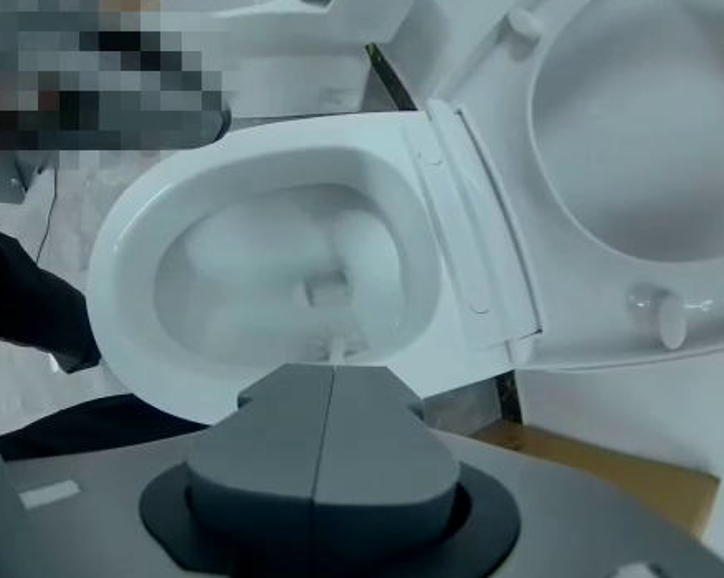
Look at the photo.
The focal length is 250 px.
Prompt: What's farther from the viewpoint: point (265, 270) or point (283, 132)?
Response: Point (265, 270) is the more distant one.

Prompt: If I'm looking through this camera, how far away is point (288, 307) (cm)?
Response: 48.6cm or so.

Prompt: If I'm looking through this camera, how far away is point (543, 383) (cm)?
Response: Close to 58.6cm.

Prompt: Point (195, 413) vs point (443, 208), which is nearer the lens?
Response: Point (195, 413), by the look of it.

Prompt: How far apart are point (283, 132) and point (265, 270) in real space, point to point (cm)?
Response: That's roughly 24.8cm.

